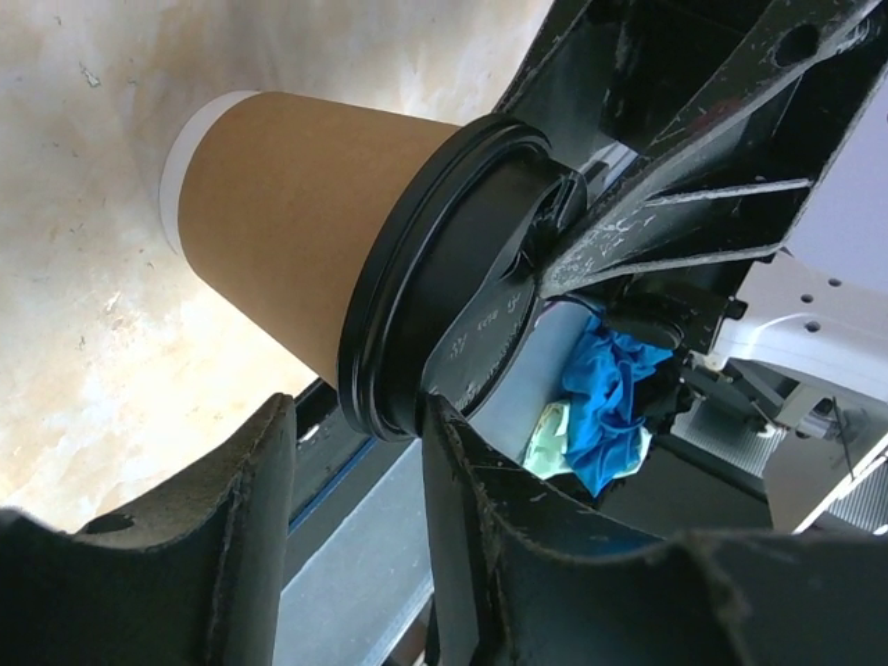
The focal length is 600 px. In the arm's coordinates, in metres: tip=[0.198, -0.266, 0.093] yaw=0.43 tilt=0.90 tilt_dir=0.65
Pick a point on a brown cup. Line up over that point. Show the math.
Brown cup: at (290, 165)
Going straight down, the gripper lands at: (355, 410)
Offset right in the image ≈ 0.019 m (as if seen from straight overhead; perspective puts the point's pixel left of the landing spot)
Offset up in the image ≈ 0.048 m
Image right, in the arm's axes = (cos(yaw), sin(yaw)) = (cos(0.43), sin(0.43)) = (0.909, 0.417)
Image up, in the arm's axes = (-sin(yaw), cos(yaw)) = (-0.417, 0.909)
Move = offset right · image right + offset up · image up = 0.019 · (0.909, 0.417) + 0.048 · (-0.417, 0.909) = (-0.003, 0.052) m
New position = tip + move = (0.198, -0.266) + (-0.003, 0.052) = (0.195, -0.214) m
Distance to move = √((-0.003)² + 0.052²) = 0.052 m
Lined up to begin with (within 0.02 m)? 0.052 ≥ 0.02, so no
